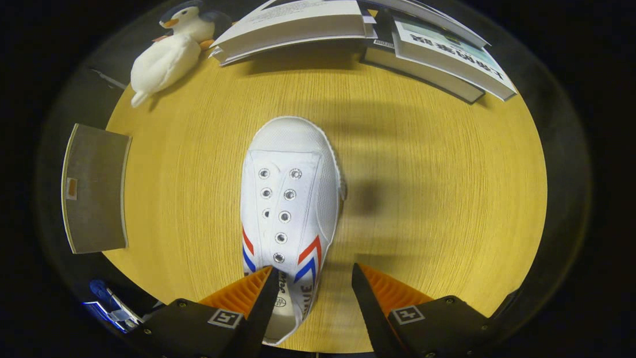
d(the spot at (300,265), the tabletop located at (429,210)) (mm) = 135
depth reading for the tabletop located at (429,210) (mm) = 160
the spot at (300,265) distance from viewpoint (mm) = 134
closest to lens, the spot at (287,220) or the spot at (401,233) = spot at (287,220)
the spot at (219,216) camera distance (mm) = 183
dist the spot at (401,233) to the spot at (218,100) (mm) = 273
the spot at (218,100) depth beyond the spot at (308,279) (mm) = 65
the spot at (329,281) z distance from camera (mm) = 164
